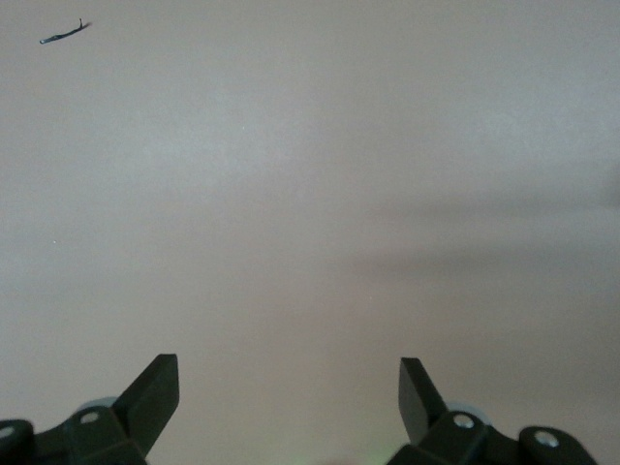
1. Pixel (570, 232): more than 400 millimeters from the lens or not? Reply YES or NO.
YES
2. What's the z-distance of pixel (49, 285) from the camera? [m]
0.66 meters
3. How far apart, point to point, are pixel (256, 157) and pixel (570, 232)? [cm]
53 centimeters
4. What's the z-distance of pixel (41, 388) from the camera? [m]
0.70 meters
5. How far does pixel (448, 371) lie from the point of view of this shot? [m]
0.66 meters
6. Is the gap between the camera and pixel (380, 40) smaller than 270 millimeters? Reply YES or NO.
NO
